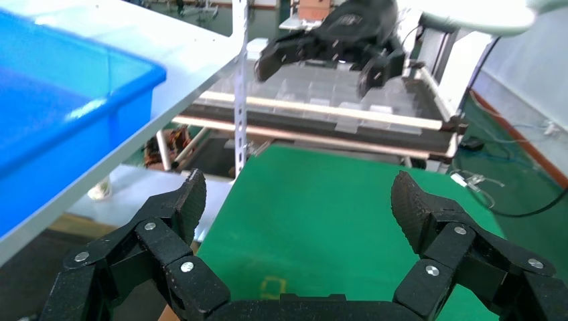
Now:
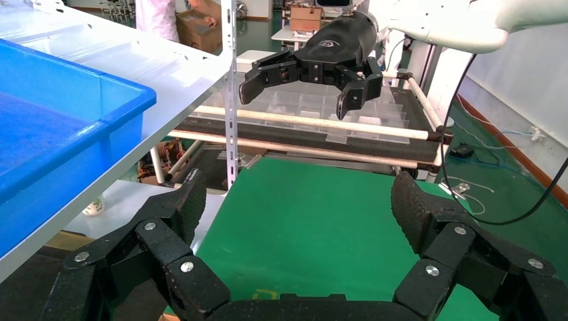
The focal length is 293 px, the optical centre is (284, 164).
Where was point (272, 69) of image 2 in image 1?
[289, 47]
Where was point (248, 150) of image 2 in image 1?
[256, 139]
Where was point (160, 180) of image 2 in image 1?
[167, 167]
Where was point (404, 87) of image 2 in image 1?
[416, 76]
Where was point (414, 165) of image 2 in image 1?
[426, 156]
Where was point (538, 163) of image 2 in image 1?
[551, 157]
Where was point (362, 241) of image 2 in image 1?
[373, 231]
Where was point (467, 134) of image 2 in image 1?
[477, 127]
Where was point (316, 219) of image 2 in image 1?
[326, 208]
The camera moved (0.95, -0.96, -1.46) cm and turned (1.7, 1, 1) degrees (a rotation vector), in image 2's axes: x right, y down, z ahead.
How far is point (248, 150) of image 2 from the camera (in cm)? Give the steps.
In image 1: (256, 139)
Lens distortion: small
Corrected for the turn = (256, 139) rotated by (-1.7, -1, -1) degrees = (251, 148)
Shift in x = 251 - 248 = 3 px, too small to triangulate
Estimated depth ≈ 103.0 cm
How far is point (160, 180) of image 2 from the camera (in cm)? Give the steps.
In image 1: (167, 167)
Lens distortion: small
Corrected for the turn = (167, 167) rotated by (-1.7, -1, -1) degrees = (161, 178)
Shift in y = 178 - 180 = -2 px, too small to triangulate
Estimated depth ≈ 120.7 cm
